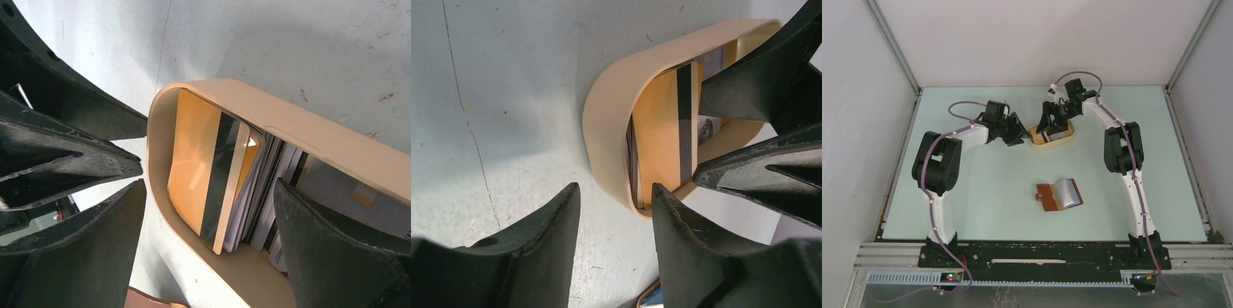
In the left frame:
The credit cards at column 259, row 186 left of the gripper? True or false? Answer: False
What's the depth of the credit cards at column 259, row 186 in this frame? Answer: 14.7cm
